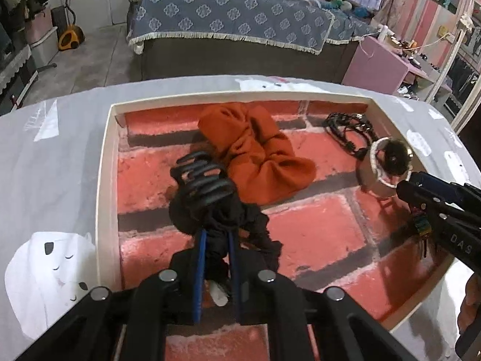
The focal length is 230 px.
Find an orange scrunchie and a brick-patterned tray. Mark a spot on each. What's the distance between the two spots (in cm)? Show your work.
Orange scrunchie: pixel (256, 154), depth ≈ 16.6 cm
Brick-patterned tray: pixel (345, 238), depth ≈ 16.2 cm
Gap in the image plane ≈ 10.6 cm
Depth gap = 16.6 - 16.2 = 0.4 cm
Distance = √(gap in the image plane² + depth gap²) = √(10.6² + 0.4²) = 10.6 cm
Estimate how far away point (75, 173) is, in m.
0.172
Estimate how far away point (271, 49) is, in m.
1.301
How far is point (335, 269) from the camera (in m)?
0.146
